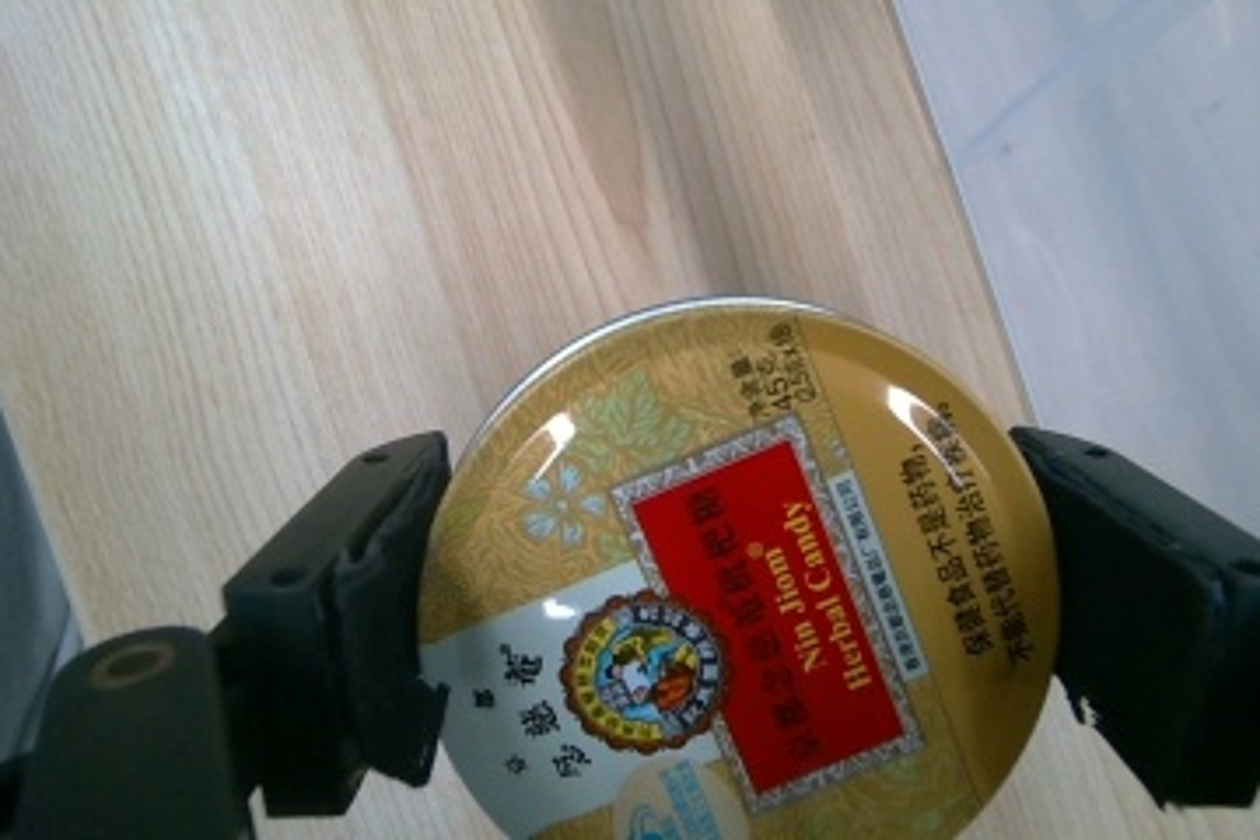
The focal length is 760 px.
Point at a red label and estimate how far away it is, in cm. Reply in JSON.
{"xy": [736, 533], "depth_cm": 7.1}
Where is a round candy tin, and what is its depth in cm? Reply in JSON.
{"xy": [740, 603], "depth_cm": 7.2}
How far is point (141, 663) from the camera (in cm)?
6.1
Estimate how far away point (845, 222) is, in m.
0.150
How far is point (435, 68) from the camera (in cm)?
14.5
